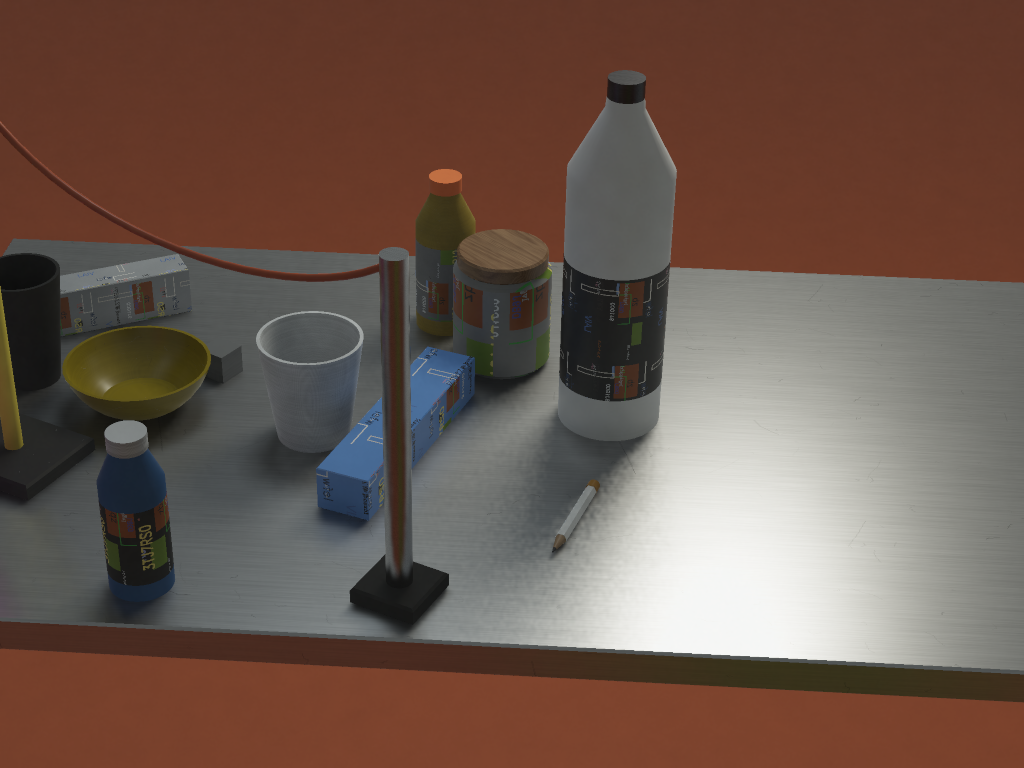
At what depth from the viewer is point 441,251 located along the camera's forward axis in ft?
5.41

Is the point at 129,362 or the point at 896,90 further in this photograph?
the point at 896,90

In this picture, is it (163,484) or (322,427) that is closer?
(163,484)

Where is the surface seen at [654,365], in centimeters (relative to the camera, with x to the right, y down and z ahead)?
(11.9, -1.5, 153.0)

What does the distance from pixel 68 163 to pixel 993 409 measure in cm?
282.1

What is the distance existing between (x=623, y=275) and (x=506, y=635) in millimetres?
317

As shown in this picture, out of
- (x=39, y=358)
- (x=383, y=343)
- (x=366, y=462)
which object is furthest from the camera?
(x=39, y=358)

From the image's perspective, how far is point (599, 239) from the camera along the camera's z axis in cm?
145.4

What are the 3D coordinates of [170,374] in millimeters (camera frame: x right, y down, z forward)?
(-301, -8, 1612)

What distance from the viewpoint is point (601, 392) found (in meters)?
1.53

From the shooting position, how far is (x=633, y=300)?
1.48 meters

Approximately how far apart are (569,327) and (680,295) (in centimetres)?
28.1

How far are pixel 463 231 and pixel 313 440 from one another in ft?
0.84

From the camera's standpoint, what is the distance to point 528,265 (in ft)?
5.19

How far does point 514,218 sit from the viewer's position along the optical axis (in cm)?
381.7

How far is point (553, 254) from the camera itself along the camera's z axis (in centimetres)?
368.3

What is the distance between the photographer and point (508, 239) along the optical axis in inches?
63.84
